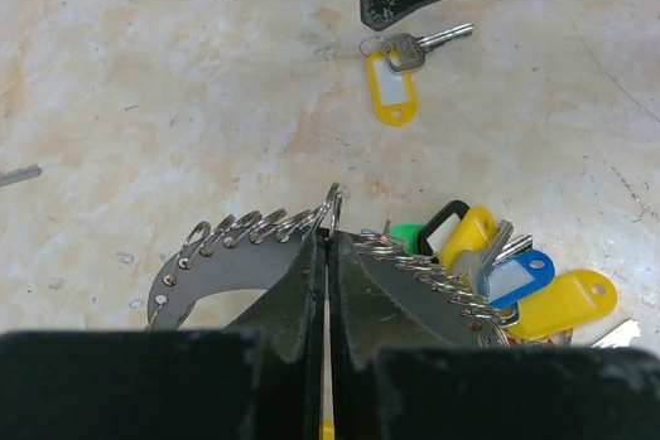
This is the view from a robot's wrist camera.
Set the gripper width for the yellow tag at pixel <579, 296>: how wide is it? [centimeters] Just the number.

1.8

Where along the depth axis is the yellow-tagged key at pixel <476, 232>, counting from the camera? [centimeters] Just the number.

21.0

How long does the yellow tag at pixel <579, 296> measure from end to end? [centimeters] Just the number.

4.2

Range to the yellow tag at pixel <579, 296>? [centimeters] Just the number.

20.2

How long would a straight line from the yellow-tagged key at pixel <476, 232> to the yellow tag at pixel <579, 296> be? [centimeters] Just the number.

4.9

